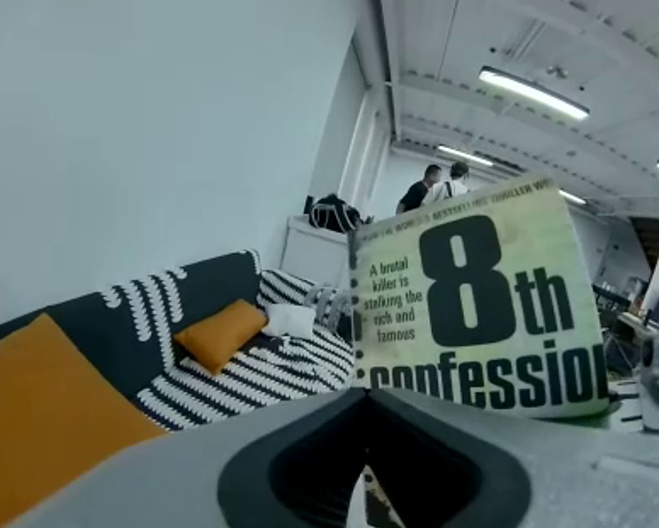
Q: From the viewpoint of this shot, is the spot at pixel column 226, row 471 under 0.027 meters away? Format: JSON
A: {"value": false}
Q: Depth estimate for the spot at pixel column 379, row 325, please. I need it in m. Format: JSON
A: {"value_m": 0.18}
Q: how far away is the spot at pixel column 379, row 325 from the spot at pixel column 483, row 50
I need it in m. Format: JSON
A: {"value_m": 3.23}
Q: From the camera, how far is the spot at pixel column 540, row 107? I need it in m. Format: JSON
A: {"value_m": 2.38}
Q: Give me the range from the camera to the spot at pixel column 588, row 207. I need it in m. Format: JSON
A: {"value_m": 3.71}
